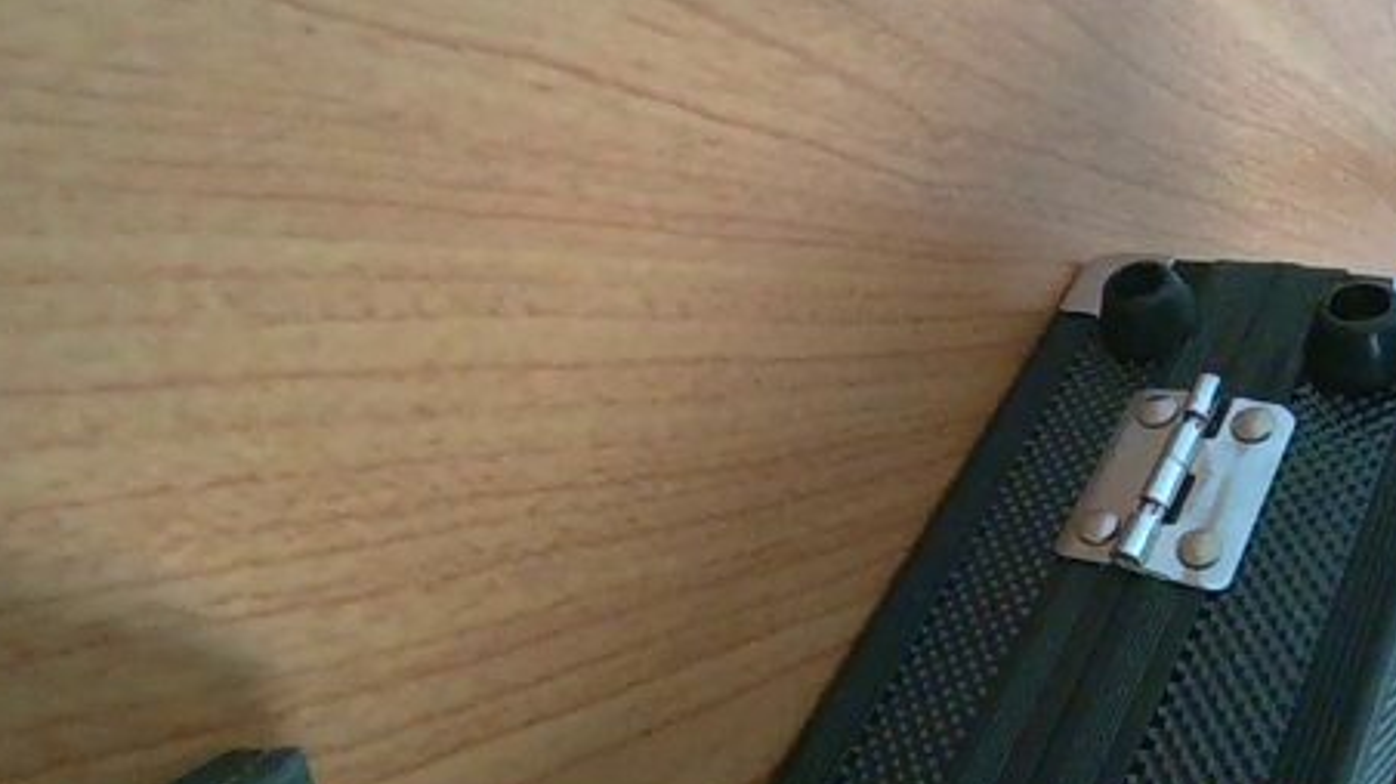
Would you mind estimating how wide the silver hinge at (1175, 498) is, in cm? Answer in JSON.
Answer:
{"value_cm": 2.1}
Depth reading at the silver hinge at (1175, 498), in cm? Answer in JSON.
Answer:
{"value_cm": 15.2}
